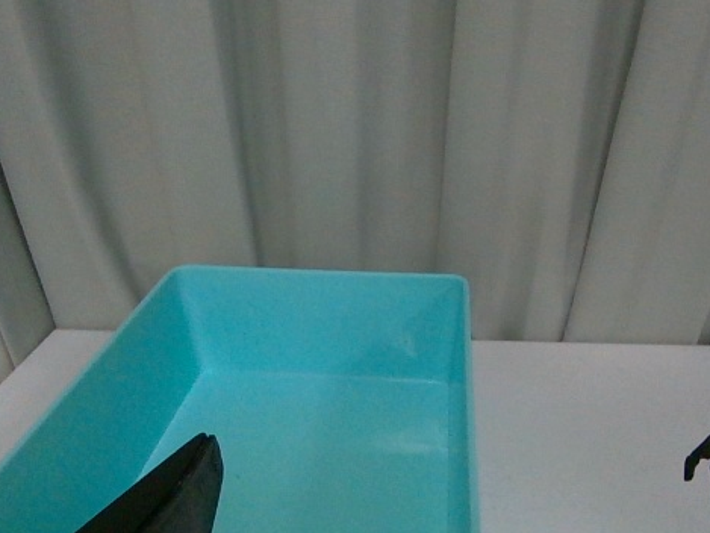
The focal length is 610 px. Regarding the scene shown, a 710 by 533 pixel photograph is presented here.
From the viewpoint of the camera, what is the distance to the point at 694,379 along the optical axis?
0.51 m

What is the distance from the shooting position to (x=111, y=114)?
0.51 meters

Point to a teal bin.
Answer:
(327, 326)

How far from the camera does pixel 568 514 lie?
390mm

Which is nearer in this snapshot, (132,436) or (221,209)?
(132,436)

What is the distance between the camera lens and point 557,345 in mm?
565

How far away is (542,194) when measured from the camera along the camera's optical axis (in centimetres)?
48.8

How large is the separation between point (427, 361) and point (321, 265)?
0.425 feet

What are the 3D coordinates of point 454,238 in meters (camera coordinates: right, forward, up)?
(0.087, 0.520, 0.024)

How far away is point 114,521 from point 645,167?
1.548 ft

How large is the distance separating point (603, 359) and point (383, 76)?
320mm

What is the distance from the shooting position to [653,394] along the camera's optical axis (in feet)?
1.63

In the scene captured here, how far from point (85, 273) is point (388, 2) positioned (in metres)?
0.36

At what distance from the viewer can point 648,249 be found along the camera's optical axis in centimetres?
49.8

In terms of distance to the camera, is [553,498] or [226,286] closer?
[553,498]

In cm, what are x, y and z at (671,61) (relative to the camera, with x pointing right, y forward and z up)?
(22.1, 41.6, 14.3)

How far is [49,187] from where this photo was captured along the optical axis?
53.1cm
